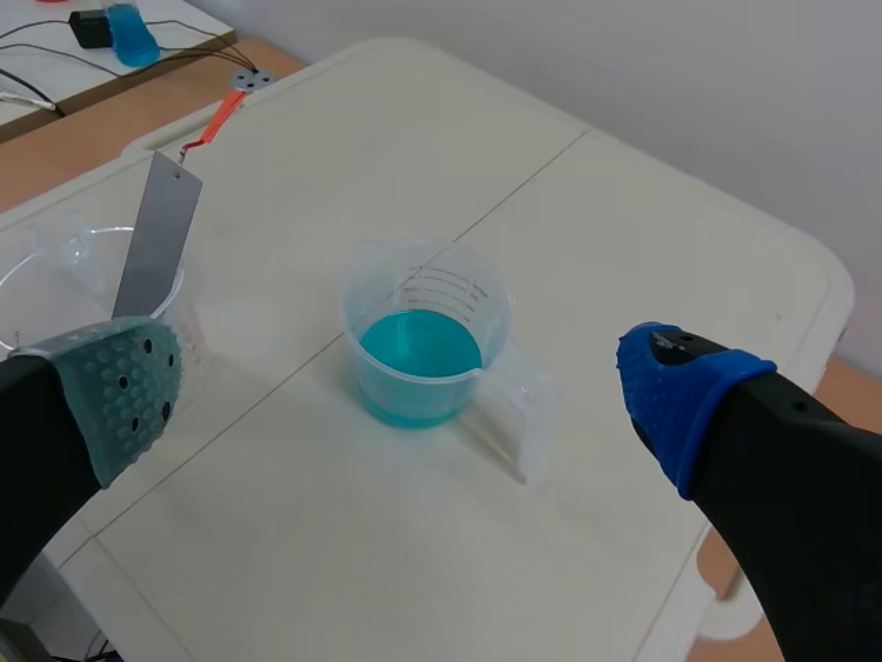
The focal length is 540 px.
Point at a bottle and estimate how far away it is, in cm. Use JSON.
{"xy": [135, 48], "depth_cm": 88.1}
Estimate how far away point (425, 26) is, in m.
0.76
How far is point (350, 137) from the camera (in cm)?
50.0
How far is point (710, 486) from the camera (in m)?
0.09
